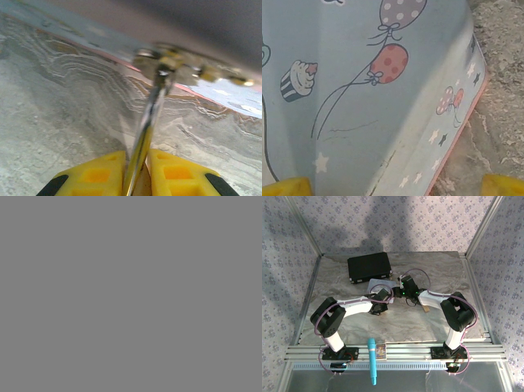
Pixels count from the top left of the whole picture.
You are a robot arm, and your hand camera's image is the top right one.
So is the tin @ (295, 65) left of the fingers, or right of them? Answer in JSON.
Answer:
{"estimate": "left"}
by how far is the tin @ (295, 65) above or below the gripper axis in the wrist cam image
Measure in cm. Answer in JSON. Count up as positive.
Answer:
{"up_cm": 3}
How far forward is the tin @ (295, 65), measured from the fingertips along where the gripper points (cm)? Answer in JSON.
Answer:
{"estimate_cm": 3}
